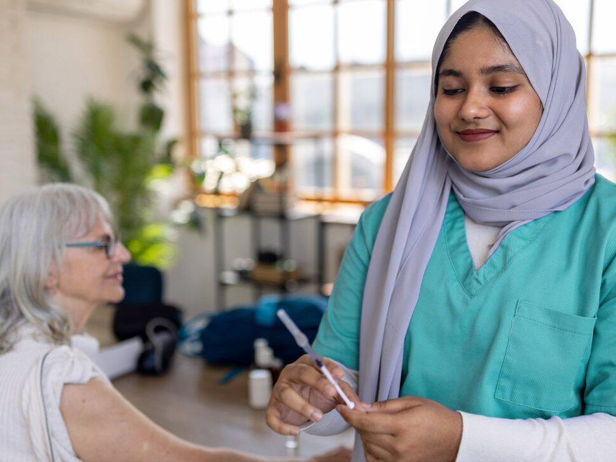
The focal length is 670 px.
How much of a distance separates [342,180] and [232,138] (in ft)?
2.95

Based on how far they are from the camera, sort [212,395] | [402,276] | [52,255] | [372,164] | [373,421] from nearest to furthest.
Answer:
[373,421] < [402,276] < [52,255] < [212,395] < [372,164]

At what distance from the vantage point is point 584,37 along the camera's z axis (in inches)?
163

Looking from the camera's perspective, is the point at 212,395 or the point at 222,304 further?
the point at 222,304

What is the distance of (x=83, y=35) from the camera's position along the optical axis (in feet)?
18.0

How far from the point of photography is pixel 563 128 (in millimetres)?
1122

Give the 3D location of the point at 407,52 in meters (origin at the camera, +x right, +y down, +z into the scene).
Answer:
(0.71, -1.27, 4.79)

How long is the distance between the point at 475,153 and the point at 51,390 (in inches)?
39.0

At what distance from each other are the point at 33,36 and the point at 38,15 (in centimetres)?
17

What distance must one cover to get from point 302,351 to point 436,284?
4.10 ft

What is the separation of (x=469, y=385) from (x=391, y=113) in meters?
3.95

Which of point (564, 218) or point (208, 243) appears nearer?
point (564, 218)

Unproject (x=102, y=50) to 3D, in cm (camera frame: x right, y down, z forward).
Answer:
(-173, -152, 567)

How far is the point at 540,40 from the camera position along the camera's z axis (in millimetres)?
1080

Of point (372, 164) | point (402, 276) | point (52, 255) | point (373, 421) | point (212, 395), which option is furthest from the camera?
point (372, 164)

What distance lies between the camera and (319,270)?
15.8 ft

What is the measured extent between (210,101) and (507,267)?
16.7ft

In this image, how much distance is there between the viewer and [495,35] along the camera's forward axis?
42.2 inches

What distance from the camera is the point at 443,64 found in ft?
3.75

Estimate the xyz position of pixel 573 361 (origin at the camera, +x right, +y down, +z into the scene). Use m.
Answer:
(0.42, 0.20, 1.05)

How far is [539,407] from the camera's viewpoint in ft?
3.53

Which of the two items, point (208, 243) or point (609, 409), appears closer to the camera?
point (609, 409)

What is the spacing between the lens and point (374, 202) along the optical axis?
1.41m
